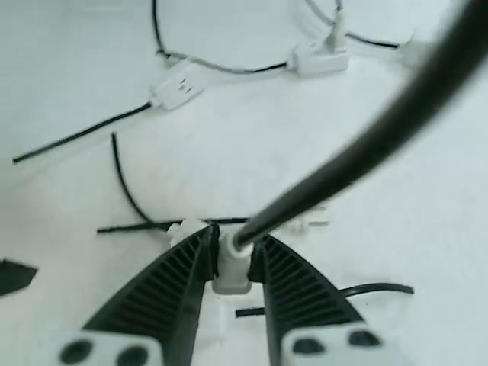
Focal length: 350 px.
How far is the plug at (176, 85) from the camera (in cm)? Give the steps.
True size ≈ 5.7 cm
Endpoints: (152, 103), (202, 67)
Apparent size = √((202 − 152)² + (103 − 67)²) = 62 px
Depth = focal length × true size / apparent size = 350 × 5.7 / 62 = 32.2 cm
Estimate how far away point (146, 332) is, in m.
0.080
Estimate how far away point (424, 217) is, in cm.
23.5
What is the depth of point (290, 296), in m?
0.094
